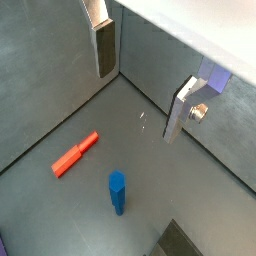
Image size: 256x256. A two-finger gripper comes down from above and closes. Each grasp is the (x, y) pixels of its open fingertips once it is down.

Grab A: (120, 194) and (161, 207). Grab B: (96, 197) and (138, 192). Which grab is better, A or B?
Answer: B

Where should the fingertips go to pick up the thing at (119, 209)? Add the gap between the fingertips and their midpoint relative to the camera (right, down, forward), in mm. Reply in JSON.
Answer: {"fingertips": [[103, 195], [132, 190]], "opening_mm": 42, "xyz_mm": [-10, 68, 221]}

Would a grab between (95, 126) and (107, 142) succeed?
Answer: No

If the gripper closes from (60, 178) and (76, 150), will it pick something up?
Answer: No

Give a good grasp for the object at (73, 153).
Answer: [[72, 146], [84, 164]]

